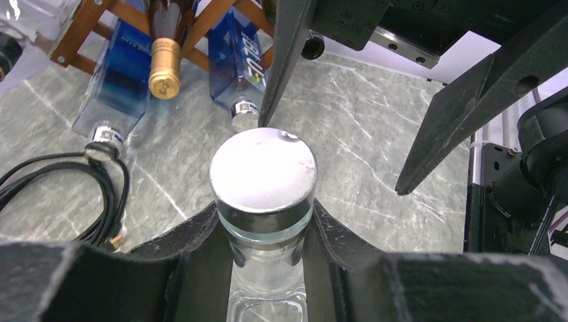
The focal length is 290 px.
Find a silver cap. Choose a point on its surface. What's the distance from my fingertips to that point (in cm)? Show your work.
Where the fingertips would meet: pixel (271, 196), depth ≈ 14.9 cm
Silver cap: pixel (263, 169), depth ≈ 8.6 cm
Forward = object depth - fingertip depth = 8.6 - 14.9 = -6.3 cm
Right of the fingertips ≈ 0.0 cm
Down from the fingertips ≈ -1.5 cm
Straight-line distance = √(forward² + right² + down²) = √((-6.3)² + 0.0² + (-1.5)²) = 6.5 cm
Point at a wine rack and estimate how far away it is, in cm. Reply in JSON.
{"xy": [86, 23], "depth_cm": 35.4}
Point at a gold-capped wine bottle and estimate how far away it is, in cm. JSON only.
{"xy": [170, 13], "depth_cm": 33.1}
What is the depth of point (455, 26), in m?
0.168
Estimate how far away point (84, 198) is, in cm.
34.9
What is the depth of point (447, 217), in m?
0.351
